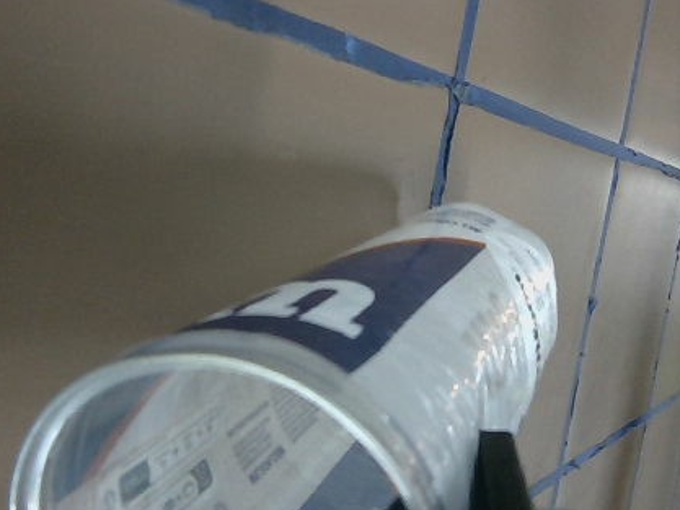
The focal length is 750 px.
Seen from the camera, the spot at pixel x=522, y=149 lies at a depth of 39.3 centimeters.
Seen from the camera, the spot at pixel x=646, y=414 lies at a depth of 73.1 centimeters.
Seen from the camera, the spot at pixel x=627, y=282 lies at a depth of 59.3 centimeters.
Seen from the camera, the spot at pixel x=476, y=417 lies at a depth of 15.4 centimeters.
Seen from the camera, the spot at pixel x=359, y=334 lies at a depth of 14.8 centimeters.
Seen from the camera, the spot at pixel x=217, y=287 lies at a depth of 24.2 centimeters.
